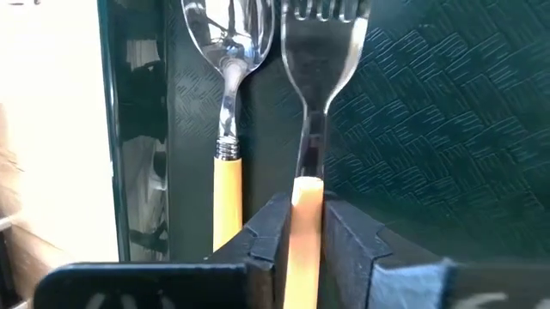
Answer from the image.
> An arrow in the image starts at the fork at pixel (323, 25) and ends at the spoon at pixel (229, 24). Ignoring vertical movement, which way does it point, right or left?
left
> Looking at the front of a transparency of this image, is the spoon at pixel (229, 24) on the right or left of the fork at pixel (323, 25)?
left
